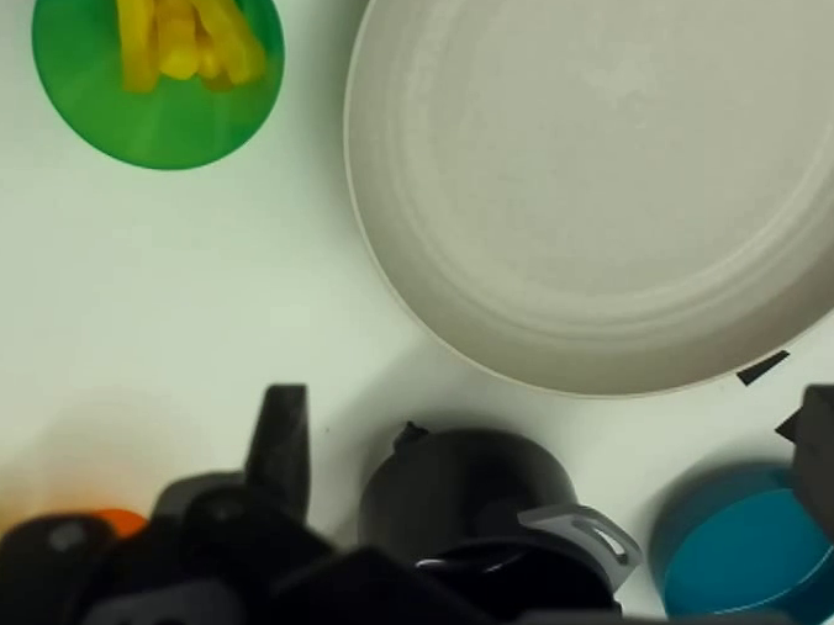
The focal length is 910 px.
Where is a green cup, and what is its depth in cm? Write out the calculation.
Position in the image: (111, 106)
Opposite edges: (32, 43), (284, 43)
Apparent span = 284 − 32 = 252 px
Physical span ≈ 8.0 cm
Distance from the camera = focal length × physical span ÷ apparent span = 910 × 8.0 ÷ 252 = 28.9 cm
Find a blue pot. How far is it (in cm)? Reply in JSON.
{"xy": [765, 543], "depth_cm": 47.2}
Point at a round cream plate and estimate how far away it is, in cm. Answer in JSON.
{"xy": [639, 100], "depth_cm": 38.0}
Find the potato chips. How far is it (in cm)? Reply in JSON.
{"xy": [178, 12], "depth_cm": 31.0}
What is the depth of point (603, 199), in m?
0.397
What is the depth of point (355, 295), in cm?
41.5
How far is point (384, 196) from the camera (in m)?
0.378
